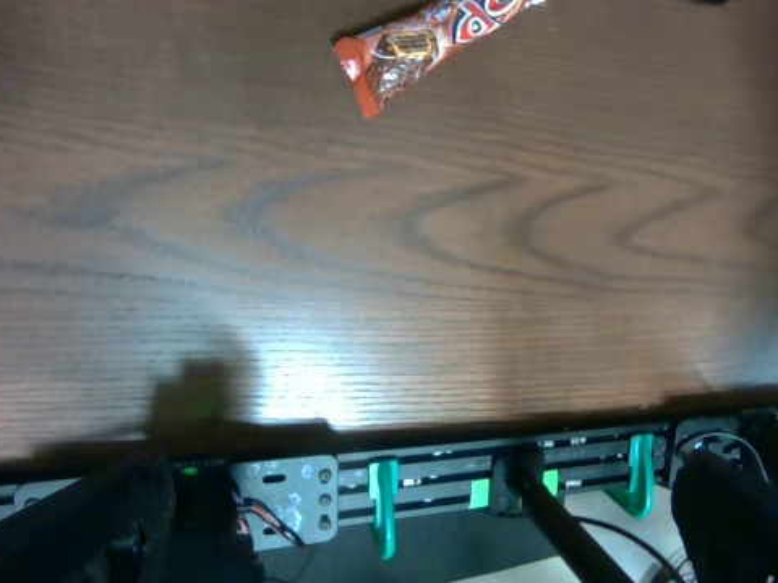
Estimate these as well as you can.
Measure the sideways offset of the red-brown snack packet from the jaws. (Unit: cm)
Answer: 2.0 centimeters to the left.
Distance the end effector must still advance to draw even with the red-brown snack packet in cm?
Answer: About 31.1 centimeters.
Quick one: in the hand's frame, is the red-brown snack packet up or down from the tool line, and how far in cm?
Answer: 6.0 centimeters up.
